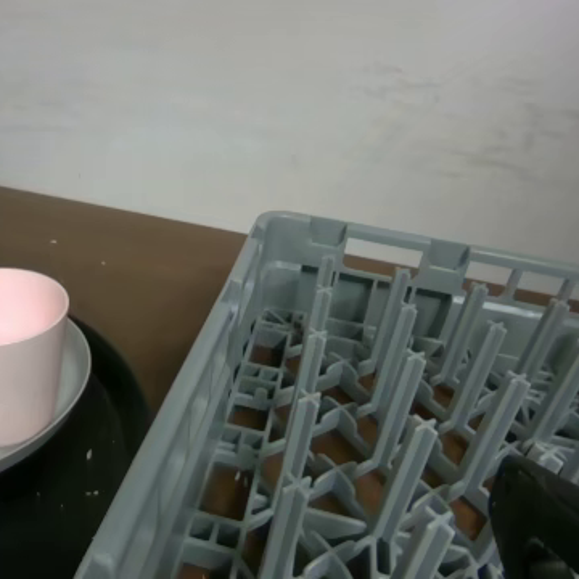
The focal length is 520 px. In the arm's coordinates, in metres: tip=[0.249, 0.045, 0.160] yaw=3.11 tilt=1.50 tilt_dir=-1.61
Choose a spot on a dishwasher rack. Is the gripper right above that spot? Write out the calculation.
Dishwasher rack: pixel (396, 386)
Where the gripper would land: below the image
Offset right in the image ≈ 0.102 m
Offset up in the image ≈ 0.163 m
Image right, in the arm's axes = (cos(yaw), sin(yaw)) = (cos(3.11), sin(3.11)) = (-1.000, 0.032)
Image up, in the arm's axes = (-sin(yaw), cos(yaw)) = (-0.032, -1.000)
Move = offset right × image right + offset up × image up = 0.102 × (-1.000, 0.032) + 0.163 × (-0.032, -1.000) = (-0.107, -0.160) m
Goal = tip + move = (0.249, 0.045) + (-0.107, -0.160) = (0.142, -0.115) m
Length of the move = √((-0.107)² + (-0.160)²) = 0.192 m
Lined up (within 0.02 m)? 0.192 ≥ 0.02, so no
